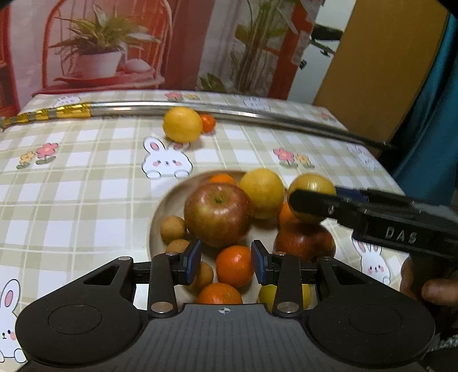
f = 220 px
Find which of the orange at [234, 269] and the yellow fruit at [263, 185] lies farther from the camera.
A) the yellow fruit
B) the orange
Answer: A
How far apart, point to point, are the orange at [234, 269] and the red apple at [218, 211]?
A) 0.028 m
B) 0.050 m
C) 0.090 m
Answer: B
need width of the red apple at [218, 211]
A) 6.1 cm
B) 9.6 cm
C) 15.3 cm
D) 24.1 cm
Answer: A
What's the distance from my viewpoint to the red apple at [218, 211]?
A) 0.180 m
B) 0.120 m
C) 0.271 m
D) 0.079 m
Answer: A
